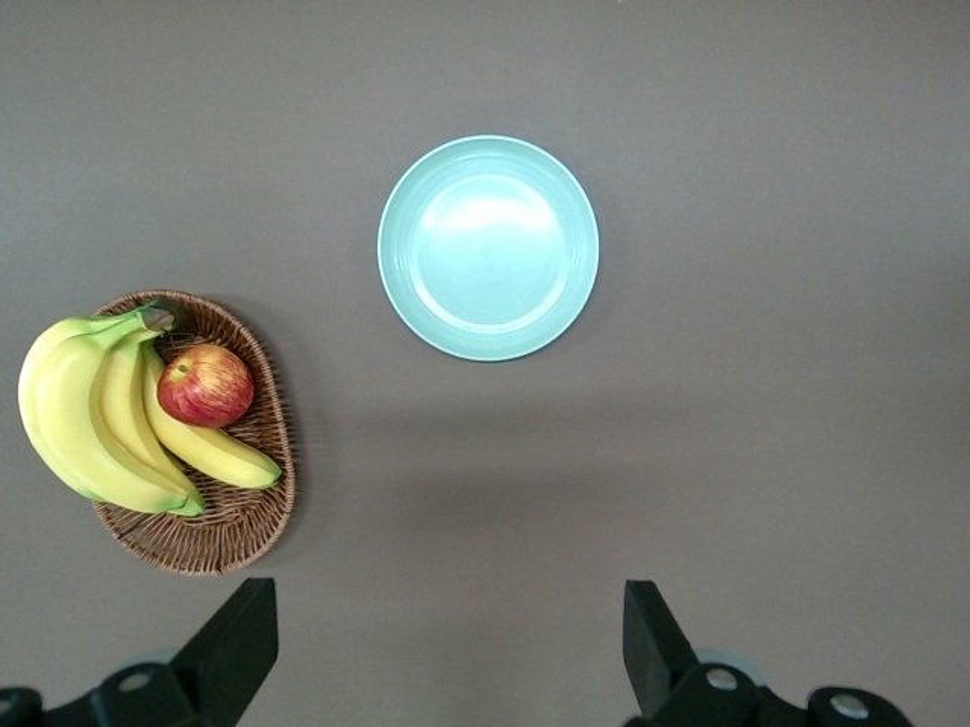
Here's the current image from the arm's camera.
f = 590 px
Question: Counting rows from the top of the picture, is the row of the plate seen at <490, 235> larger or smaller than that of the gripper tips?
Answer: smaller

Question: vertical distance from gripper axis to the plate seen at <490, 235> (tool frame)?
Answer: 6.0 inches up

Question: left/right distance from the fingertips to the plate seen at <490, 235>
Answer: 0.4 inches right

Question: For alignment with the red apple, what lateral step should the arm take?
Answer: 9.1 inches left

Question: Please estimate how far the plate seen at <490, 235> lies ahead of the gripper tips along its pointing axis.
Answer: approx. 15.3 inches

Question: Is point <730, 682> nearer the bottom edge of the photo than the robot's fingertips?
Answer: yes

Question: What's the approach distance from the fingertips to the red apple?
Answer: approx. 13.3 inches

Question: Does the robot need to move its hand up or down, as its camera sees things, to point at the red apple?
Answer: up

